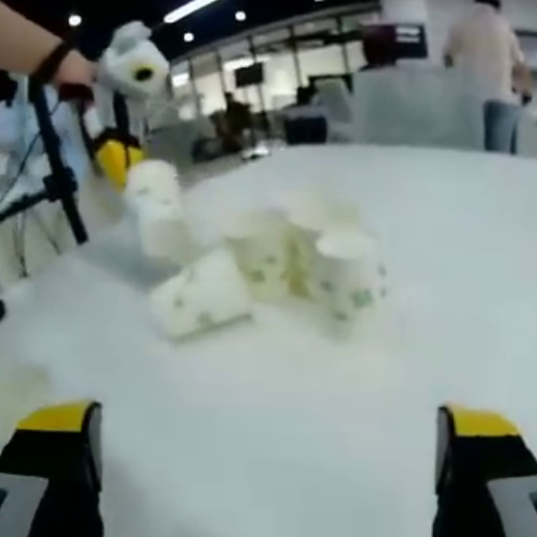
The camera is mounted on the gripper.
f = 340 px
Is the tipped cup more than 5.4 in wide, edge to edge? No
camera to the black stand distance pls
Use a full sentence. From the viewpoint of this photo, the black stand is 26.2 in away.
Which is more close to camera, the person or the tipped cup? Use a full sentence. Measured from the camera, the closer of the person and the tipped cup is the tipped cup.
